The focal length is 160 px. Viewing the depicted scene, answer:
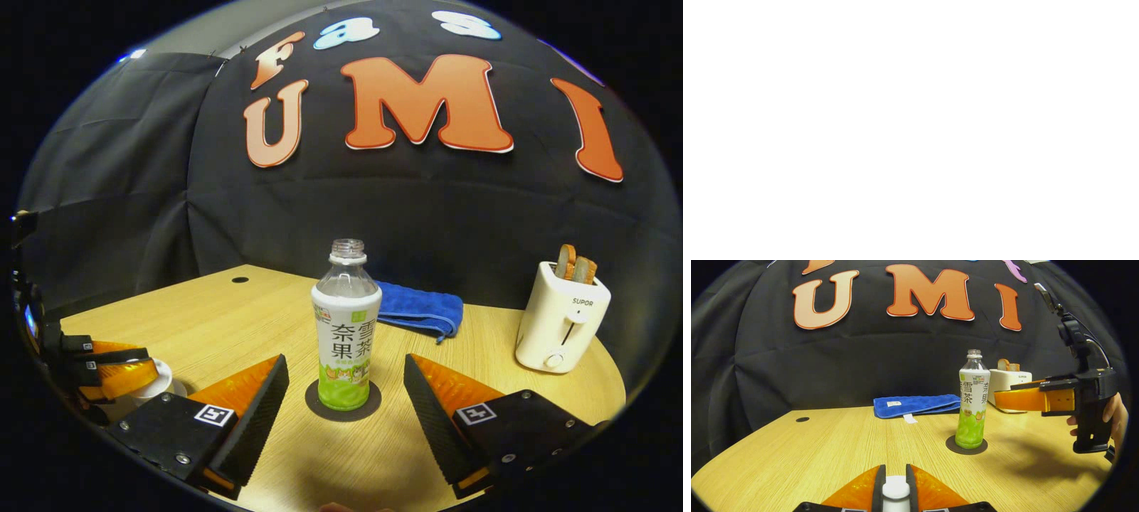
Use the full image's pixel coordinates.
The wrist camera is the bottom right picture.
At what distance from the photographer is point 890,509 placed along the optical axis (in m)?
0.07

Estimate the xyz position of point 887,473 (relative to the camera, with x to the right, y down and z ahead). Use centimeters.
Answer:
(-4.6, 17.6, 23.7)

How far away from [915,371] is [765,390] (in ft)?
2.28

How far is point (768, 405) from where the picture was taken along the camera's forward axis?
49.1cm

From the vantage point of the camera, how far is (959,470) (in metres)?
0.24

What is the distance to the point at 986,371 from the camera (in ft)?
0.90

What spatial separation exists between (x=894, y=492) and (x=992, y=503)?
0.17 metres

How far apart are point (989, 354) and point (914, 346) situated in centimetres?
31.0

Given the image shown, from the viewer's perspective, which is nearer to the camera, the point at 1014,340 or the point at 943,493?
the point at 943,493

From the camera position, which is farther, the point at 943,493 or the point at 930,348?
the point at 930,348

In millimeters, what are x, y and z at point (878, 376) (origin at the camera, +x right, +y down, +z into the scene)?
(-145, -47, 607)

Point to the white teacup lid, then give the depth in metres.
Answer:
(896, 490), 0.093 metres

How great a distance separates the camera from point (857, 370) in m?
0.59

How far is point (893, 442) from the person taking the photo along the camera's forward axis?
363 mm

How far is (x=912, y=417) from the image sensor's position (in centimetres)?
53.8

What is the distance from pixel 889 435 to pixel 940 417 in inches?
8.02

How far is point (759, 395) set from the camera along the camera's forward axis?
17.83 inches

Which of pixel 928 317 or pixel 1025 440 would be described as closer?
pixel 1025 440
